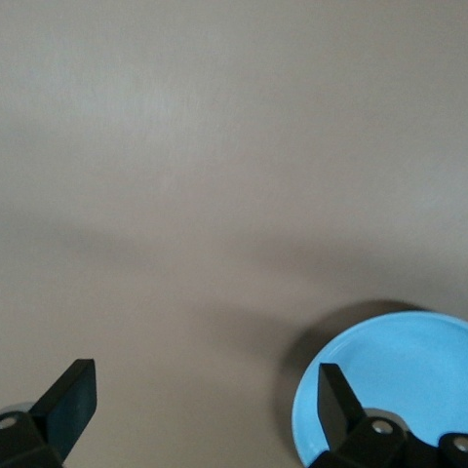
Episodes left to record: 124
How far sideways, vertically and forward or back is the blue plate at pixel (413, 385) from the tool tip (centimeters)? Digits only. Use signs: + is right and down and forward. Answer: 17.7, 8.8, 17.1
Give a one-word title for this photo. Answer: Gripper
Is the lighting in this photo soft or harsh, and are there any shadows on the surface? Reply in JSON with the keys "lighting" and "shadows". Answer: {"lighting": "soft", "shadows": true}
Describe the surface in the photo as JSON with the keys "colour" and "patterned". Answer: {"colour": "greyish beige", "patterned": false}
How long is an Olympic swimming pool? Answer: An Olympic swimming pool is 50 metres long.
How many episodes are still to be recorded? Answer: There are 124 episodes left to record.
